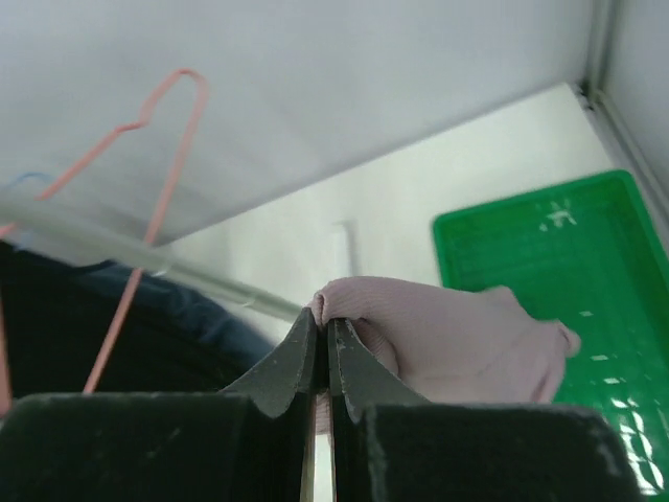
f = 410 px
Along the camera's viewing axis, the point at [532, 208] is 55.8 cm out.
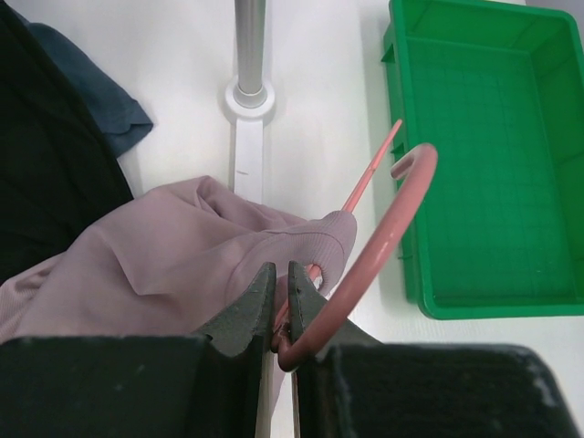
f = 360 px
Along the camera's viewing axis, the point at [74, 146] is 32.6 cm out.
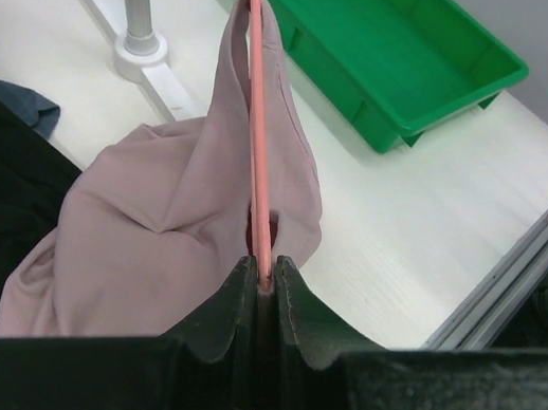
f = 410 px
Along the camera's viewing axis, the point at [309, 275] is 37.1 cm out.
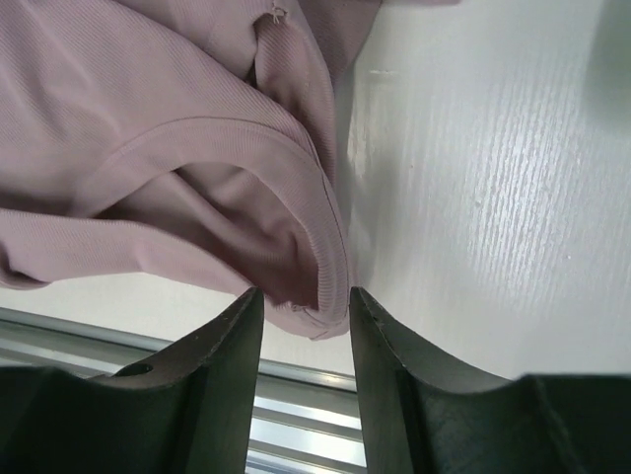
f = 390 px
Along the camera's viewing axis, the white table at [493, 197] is 19.1 cm out.
